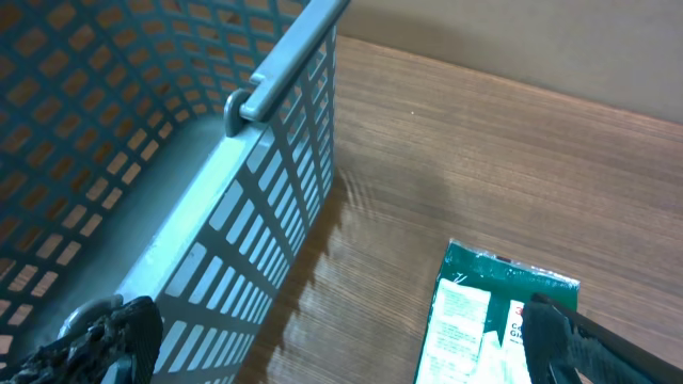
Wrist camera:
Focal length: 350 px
| forward reach from the fingertips to the basket near (167, 180) (centimetres) | 32.5 |
| left or right from the jaws to the basket near (167, 180) | left |
| required lateral move for the green packet near (487, 284) | right |
| remaining stroke from the jaw tips to the green packet near (487, 284) (centimetres) | 21.0 |
